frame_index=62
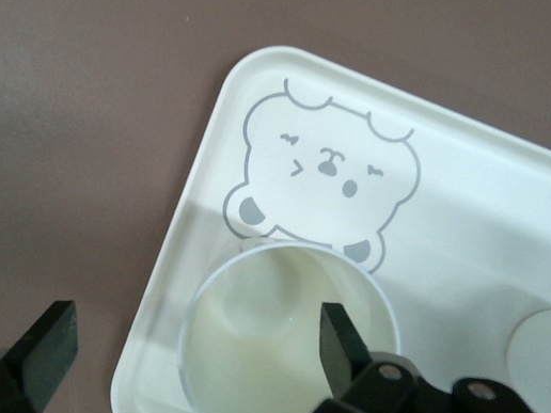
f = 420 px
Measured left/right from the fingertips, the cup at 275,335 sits 0.037 metres to the right.
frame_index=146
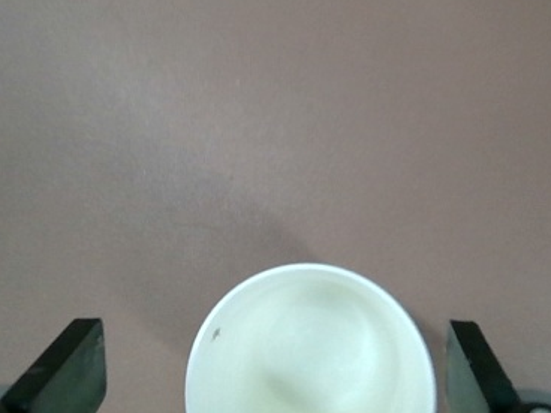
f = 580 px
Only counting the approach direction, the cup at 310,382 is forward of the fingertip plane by 0.088 metres.
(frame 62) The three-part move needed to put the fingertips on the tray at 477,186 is 0.154 metres to the right, 0.046 metres up and 0.073 metres forward.
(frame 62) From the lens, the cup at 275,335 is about 0.217 metres away.
